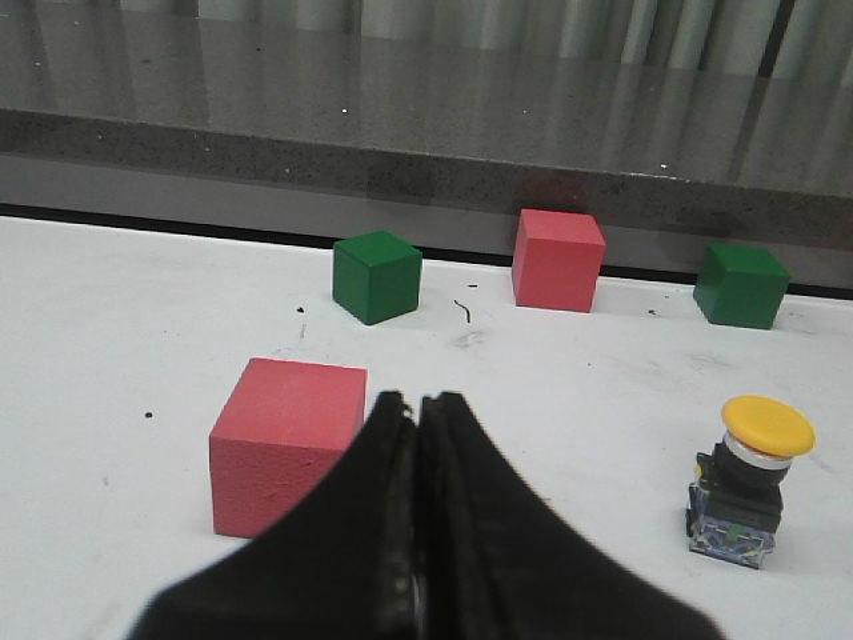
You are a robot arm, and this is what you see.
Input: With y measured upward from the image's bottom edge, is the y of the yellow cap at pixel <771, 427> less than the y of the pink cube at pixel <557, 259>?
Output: yes
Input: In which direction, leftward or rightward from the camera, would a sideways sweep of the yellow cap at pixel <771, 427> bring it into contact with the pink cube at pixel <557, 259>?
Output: leftward
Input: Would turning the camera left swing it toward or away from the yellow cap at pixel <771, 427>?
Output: away from
